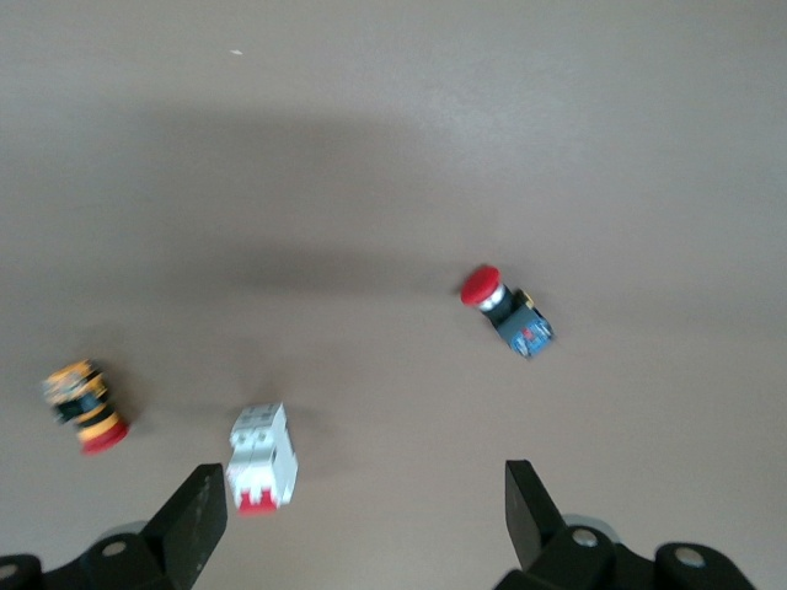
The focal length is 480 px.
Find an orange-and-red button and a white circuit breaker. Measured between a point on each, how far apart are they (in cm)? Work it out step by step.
Orange-and-red button: pixel (84, 406), depth ~ 39.9 cm
White circuit breaker: pixel (261, 457), depth ~ 38.6 cm
Gap across the image ~ 15.9 cm
Depth gap = 39.9 - 38.6 = 1.3 cm
Distance = sqrt(gap across the image**2 + depth gap**2) = sqrt(15.9**2 + 1.3**2) = 16.0 cm
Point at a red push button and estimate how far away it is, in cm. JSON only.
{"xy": [507, 312], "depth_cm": 37.8}
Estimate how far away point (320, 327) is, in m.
0.408
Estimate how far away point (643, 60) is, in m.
0.338
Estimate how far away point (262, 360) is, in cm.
41.8
